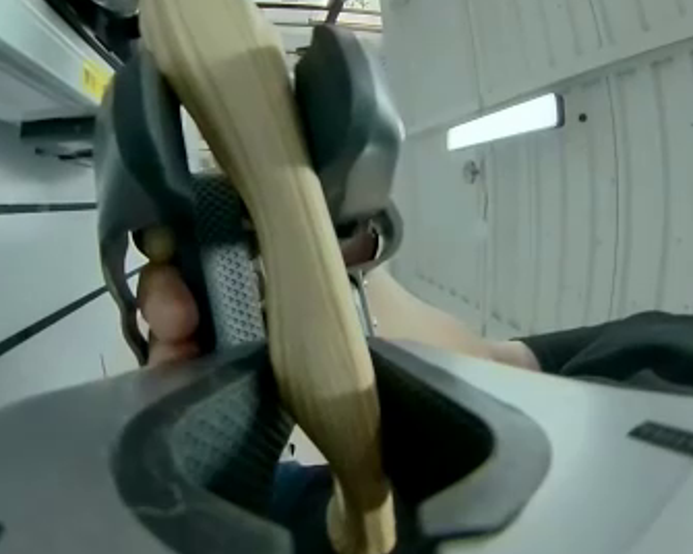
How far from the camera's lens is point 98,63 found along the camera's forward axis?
0.081 m

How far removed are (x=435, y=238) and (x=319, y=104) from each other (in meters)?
3.472

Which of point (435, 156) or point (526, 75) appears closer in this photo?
point (526, 75)

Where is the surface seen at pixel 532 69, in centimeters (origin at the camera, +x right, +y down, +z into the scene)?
(136.0, -136.8, 170.5)

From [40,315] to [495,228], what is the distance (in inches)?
108.84

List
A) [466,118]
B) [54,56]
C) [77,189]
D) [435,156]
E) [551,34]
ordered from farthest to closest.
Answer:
[435,156], [466,118], [551,34], [77,189], [54,56]

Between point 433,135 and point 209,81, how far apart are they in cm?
339.3

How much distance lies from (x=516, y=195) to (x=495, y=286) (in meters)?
0.804

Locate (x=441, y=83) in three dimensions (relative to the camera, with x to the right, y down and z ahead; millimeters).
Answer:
(1006, -1888, 2675)

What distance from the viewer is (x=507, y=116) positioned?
5.564ft

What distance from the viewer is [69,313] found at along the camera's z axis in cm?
18.6

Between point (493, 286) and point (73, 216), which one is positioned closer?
point (73, 216)

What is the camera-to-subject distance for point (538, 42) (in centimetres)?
157.3

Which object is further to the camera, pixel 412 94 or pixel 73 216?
pixel 412 94

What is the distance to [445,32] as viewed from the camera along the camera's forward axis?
2406 millimetres

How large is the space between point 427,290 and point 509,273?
1.344 meters

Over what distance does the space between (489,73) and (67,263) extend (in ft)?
9.400

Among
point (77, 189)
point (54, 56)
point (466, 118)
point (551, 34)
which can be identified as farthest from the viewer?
point (466, 118)

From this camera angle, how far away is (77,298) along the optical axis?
19.7cm

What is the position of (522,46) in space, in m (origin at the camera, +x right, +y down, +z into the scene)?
(1.338, -1.579, 1.707)

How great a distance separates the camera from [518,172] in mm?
2116

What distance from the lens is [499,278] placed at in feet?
8.371

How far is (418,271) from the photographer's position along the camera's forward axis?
3.856 metres
